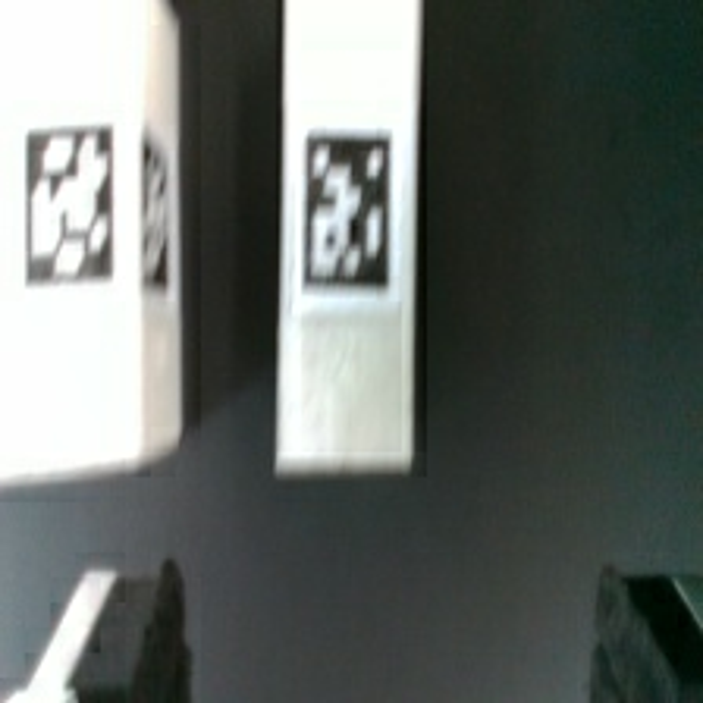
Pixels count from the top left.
(1) From where this photo was taken, how far away is pixel x=519, y=425?
(a) 24 inches
(b) 12 inches
(c) 6 inches
(d) 48 inches
Solution: (c)
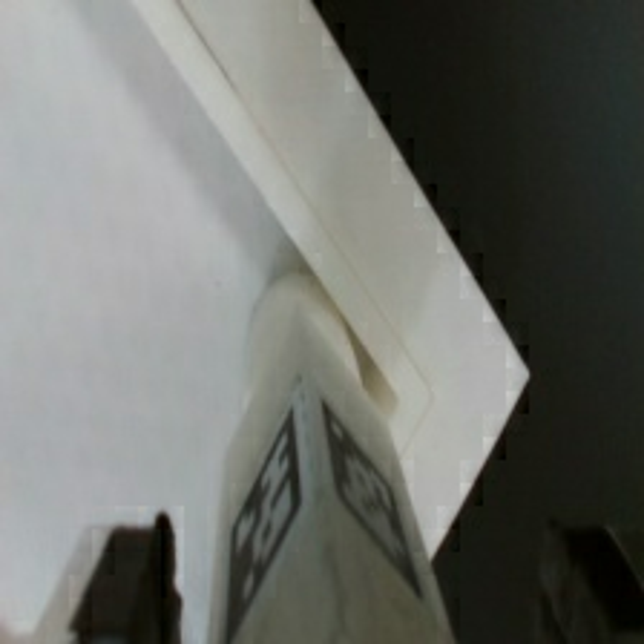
(2) From where this photo was taken, how far away is pixel x=240, y=587?
(a) 34 inches
(b) 15 inches
(c) 7 inches
(d) 3 inches
Solution: (d)
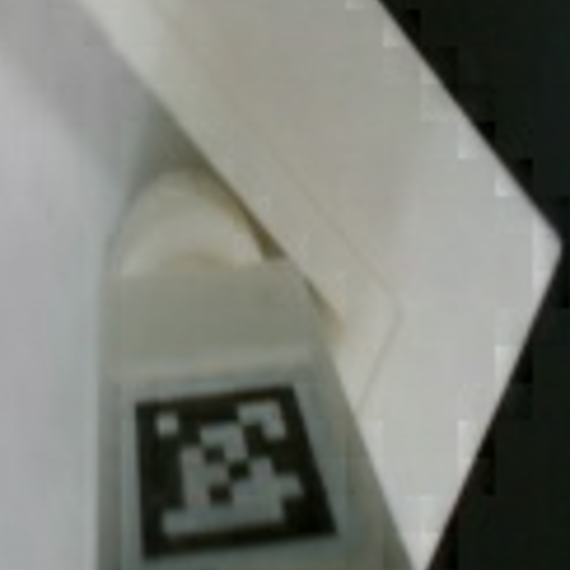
(3) From where this photo was taken, how far away is pixel x=399, y=58?
(a) 5 inches
(b) 10 inches
Solution: (a)
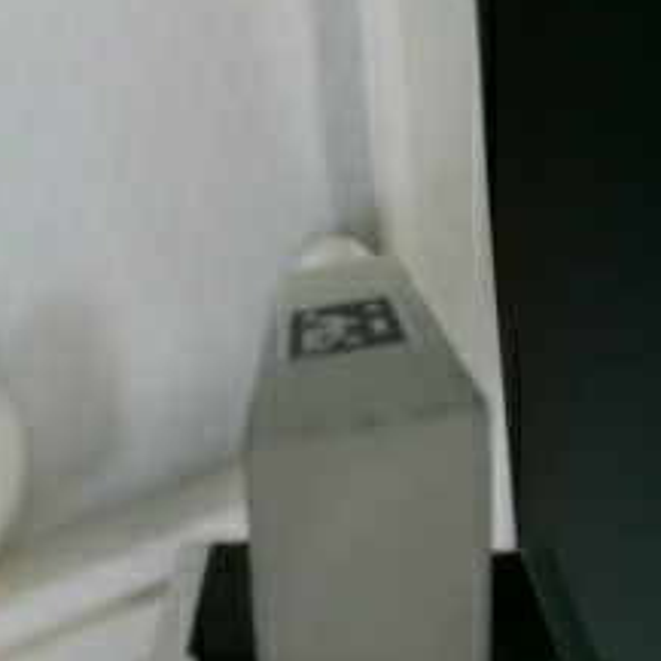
(4) From where this photo was taken, how far away is pixel x=169, y=184?
(a) 54 inches
(b) 26 inches
(c) 6 inches
(d) 12 inches
Solution: (c)
